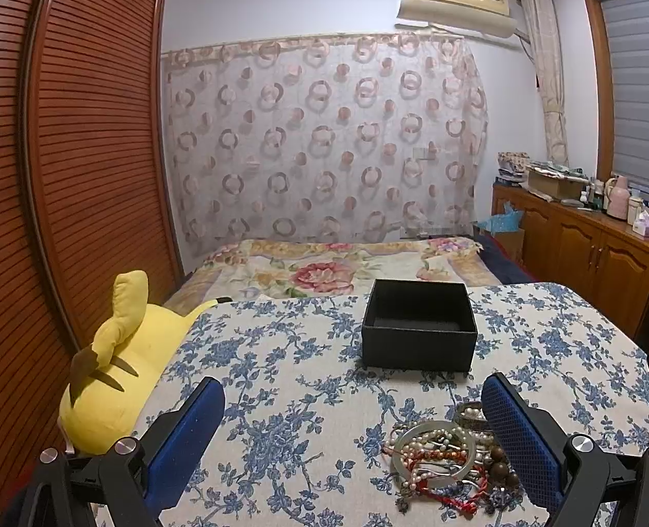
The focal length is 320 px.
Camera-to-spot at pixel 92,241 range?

75.1 centimetres

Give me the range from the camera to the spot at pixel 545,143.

186.9 centimetres

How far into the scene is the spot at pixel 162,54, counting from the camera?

174.8 centimetres

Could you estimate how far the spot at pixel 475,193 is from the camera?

220.1 centimetres

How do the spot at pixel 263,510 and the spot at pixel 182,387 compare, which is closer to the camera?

The spot at pixel 263,510

